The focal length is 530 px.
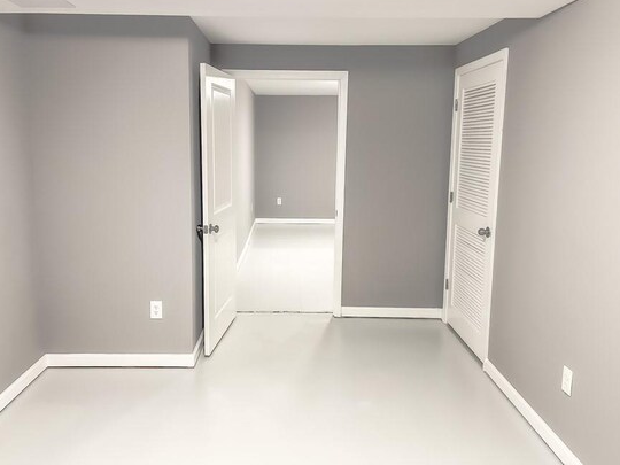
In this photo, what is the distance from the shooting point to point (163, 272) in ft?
10.4

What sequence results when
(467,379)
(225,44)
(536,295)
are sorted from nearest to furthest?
(536,295), (467,379), (225,44)

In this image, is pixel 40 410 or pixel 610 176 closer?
pixel 610 176

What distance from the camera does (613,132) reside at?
2.05 metres

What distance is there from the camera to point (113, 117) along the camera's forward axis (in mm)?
2965

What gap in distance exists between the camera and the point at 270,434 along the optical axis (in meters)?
2.55

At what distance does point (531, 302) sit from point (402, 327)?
142cm

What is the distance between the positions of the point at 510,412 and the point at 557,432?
1.21ft

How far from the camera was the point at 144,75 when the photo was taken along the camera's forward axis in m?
2.94

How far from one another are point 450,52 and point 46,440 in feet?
11.7

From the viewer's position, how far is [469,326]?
12.0 feet

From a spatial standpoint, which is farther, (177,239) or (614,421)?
(177,239)

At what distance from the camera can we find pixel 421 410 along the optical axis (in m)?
2.83

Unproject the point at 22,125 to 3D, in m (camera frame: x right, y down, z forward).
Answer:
(-1.60, -0.59, 2.84)

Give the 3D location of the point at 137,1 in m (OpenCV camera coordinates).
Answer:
(-0.77, -1.03, 2.29)

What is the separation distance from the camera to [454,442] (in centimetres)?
253

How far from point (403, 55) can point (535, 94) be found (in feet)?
4.74

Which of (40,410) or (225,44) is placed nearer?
(40,410)

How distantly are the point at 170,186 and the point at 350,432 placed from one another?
167 centimetres

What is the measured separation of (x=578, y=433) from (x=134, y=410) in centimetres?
211

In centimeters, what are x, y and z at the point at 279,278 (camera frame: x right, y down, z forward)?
(-31, 47, 535)

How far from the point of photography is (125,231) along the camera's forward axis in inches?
122

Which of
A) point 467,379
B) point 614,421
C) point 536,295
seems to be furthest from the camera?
point 467,379
